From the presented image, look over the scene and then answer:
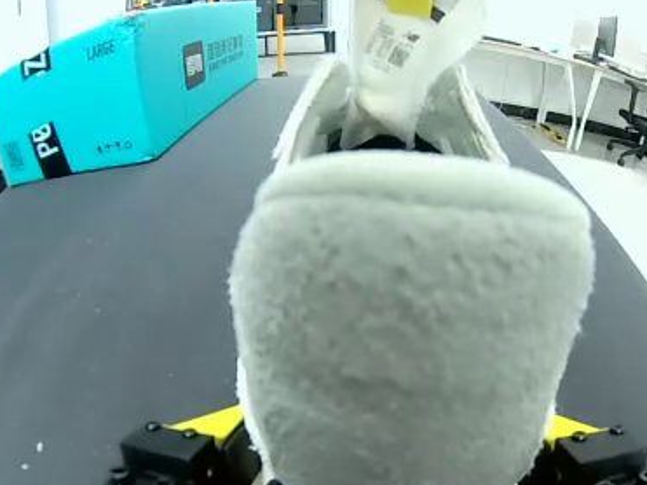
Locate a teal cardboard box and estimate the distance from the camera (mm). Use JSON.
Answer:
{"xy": [131, 79], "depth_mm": 295}

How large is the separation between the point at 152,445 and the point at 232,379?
79 mm

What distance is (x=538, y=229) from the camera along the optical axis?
0.045 meters

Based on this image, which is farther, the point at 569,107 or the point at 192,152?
the point at 569,107

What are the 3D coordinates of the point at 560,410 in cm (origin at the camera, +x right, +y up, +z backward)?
(9.8, -7.0, -11.8)

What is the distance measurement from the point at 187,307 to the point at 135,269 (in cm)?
5.9

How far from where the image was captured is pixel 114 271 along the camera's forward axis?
21.2 centimetres

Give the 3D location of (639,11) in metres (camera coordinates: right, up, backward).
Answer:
(2.844, 2.405, -1.997)

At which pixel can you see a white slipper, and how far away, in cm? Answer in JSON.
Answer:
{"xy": [408, 323], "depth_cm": 4.9}

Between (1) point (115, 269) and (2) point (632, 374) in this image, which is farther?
(1) point (115, 269)

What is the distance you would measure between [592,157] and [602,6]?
161.6 cm

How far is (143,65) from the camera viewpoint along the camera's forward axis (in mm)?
299

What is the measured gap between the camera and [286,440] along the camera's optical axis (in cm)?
6.0

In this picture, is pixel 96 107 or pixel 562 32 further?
pixel 562 32

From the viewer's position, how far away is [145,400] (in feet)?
0.452

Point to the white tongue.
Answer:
[408, 42]

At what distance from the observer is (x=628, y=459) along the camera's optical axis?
0.048 metres

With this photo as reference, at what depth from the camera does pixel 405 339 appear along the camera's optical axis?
0.164ft

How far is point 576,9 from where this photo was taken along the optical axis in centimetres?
221.6

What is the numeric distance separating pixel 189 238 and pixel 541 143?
9.611ft
